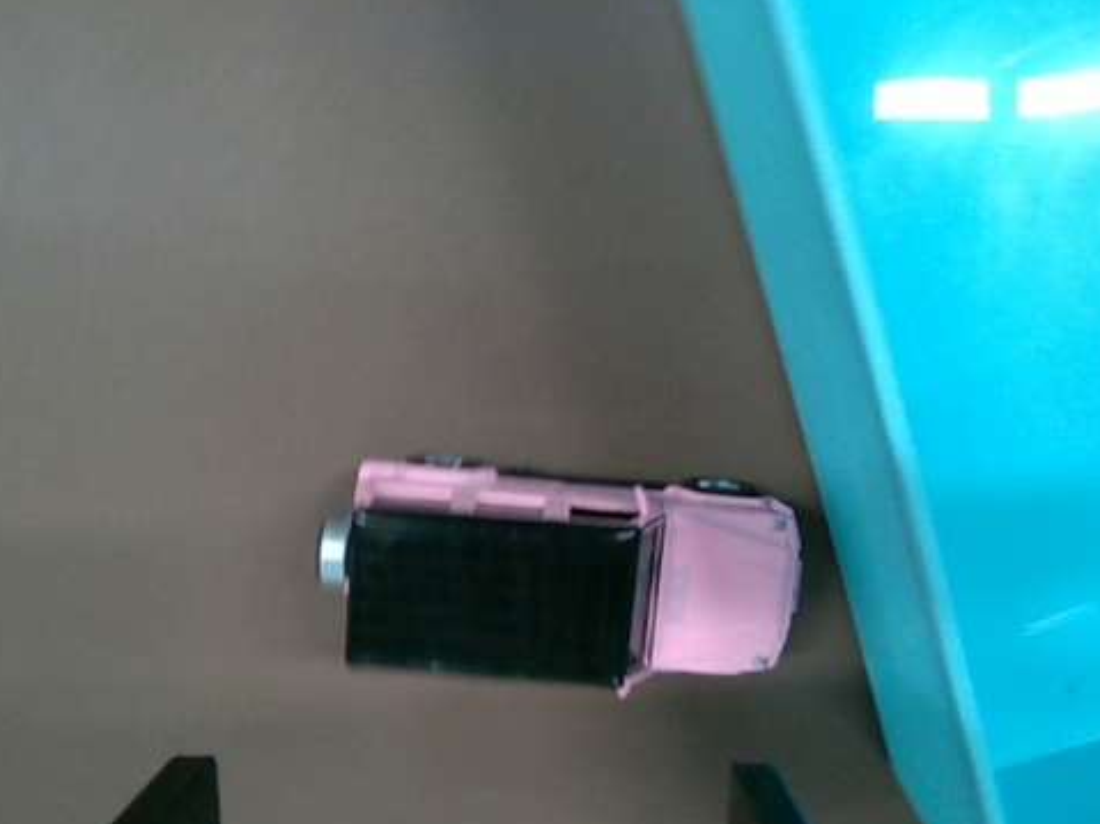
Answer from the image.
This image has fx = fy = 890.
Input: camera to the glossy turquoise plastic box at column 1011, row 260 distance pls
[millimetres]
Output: 253
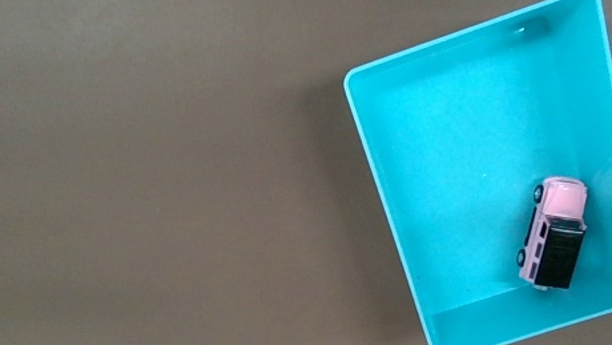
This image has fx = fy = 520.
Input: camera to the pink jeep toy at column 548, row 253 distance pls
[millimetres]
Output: 571
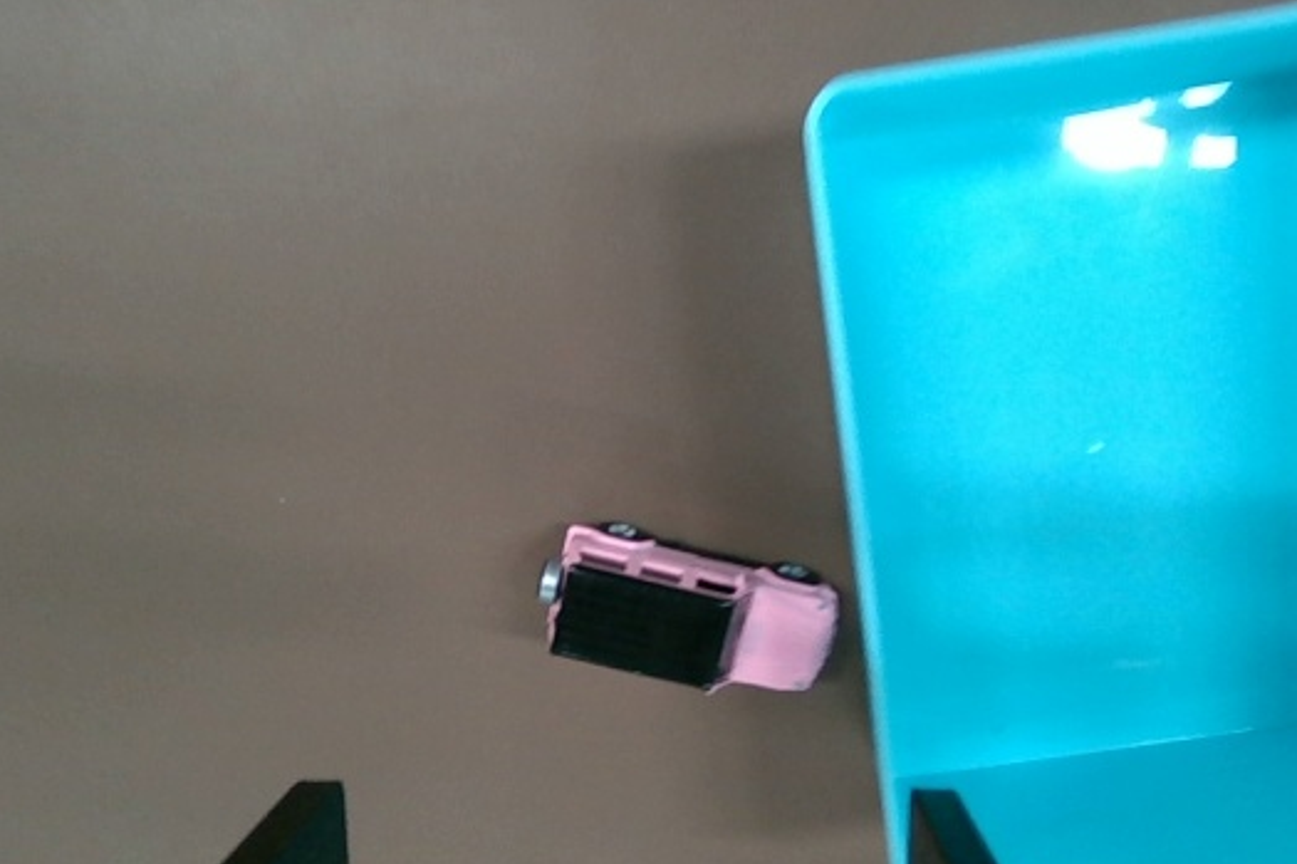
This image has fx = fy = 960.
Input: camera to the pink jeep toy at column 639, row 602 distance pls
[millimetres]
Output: 403
